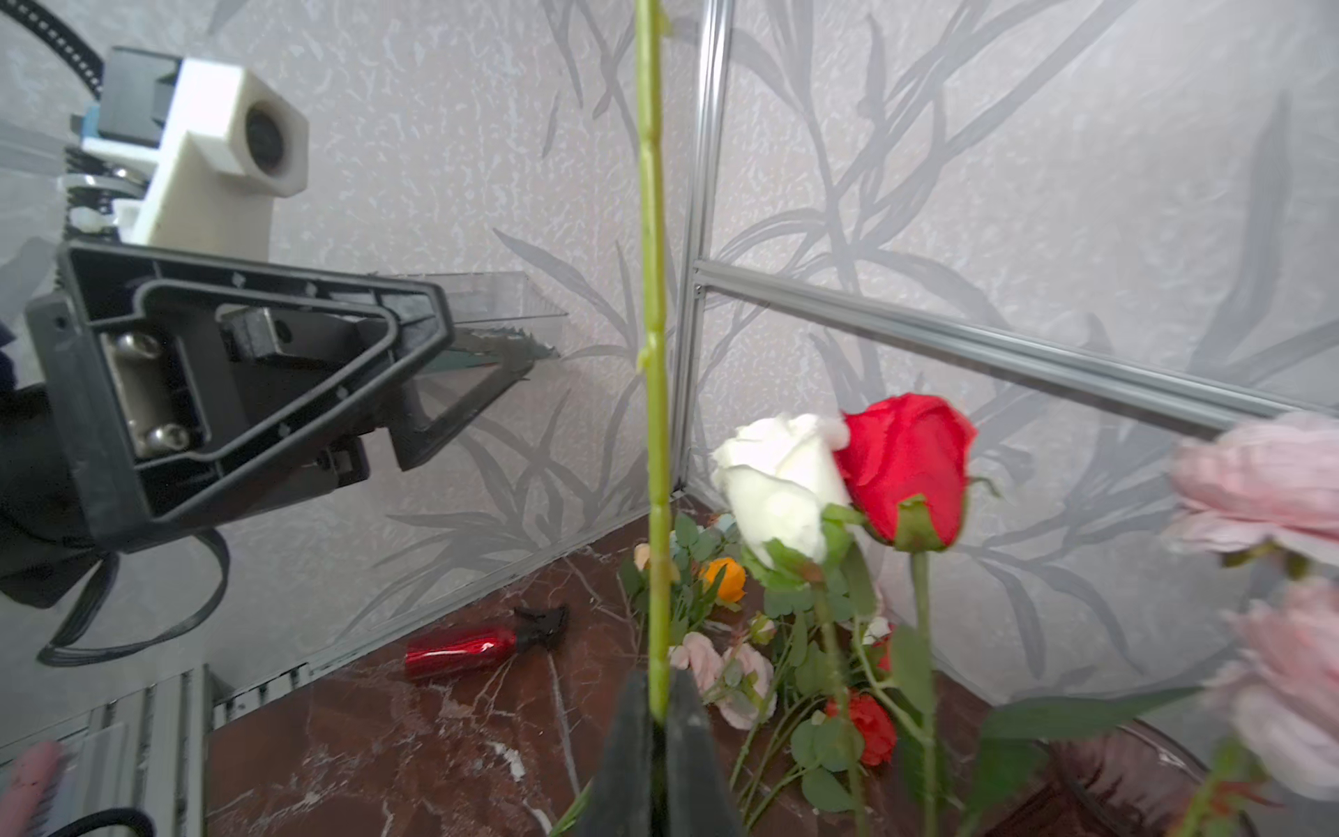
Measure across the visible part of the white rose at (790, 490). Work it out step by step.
Actual span: about 4.6 cm
Endpoints: (721, 492), (845, 489)
Span in the image = sqrt((845 - 721)^2 + (492 - 489)^2) = 124 px
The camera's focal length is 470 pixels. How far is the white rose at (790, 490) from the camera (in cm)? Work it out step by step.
Distance = focal length * actual span / span in the image = 470 * 4.6 / 124 = 17.4 cm
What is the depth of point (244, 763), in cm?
46.7
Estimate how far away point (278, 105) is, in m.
0.171
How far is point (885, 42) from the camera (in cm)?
53.0
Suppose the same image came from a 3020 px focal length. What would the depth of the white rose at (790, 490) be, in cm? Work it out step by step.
Distance = focal length * actual span / span in the image = 3020 * 4.6 / 124 = 112.0 cm
